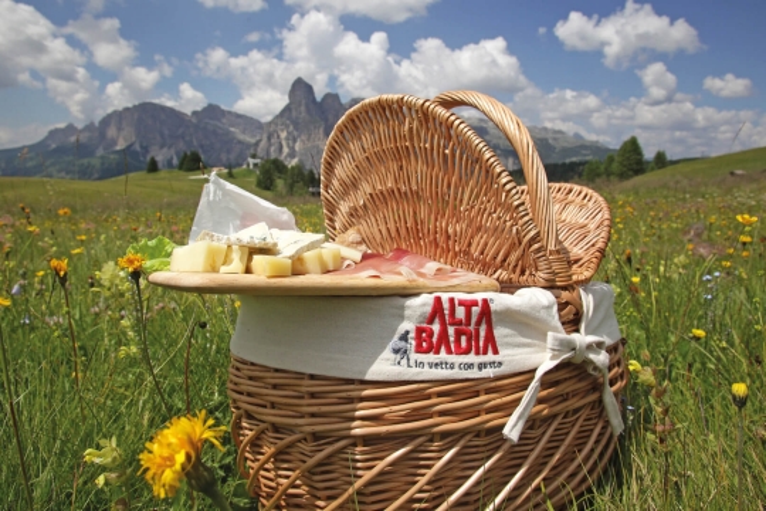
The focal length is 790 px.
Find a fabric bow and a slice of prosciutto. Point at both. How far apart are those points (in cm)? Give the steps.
Fabric bow: pixel (575, 355), depth ≈ 75.9 cm
Slice of prosciutto: pixel (406, 268), depth ≈ 76.6 cm
Offset in the image plane ≈ 18.2 cm
Depth offset = 76.6 - 75.9 = 0.7 cm
Distance = √(offset in the image plane² + depth offset²) = √(18.2² + 0.7²) = 18.2 cm
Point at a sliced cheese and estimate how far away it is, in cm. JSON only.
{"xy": [243, 237], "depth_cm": 77.1}
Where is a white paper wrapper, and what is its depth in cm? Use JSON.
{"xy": [236, 210], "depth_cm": 93.4}
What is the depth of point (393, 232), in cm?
102.3
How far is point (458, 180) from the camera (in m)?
0.87
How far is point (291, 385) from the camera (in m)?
0.74
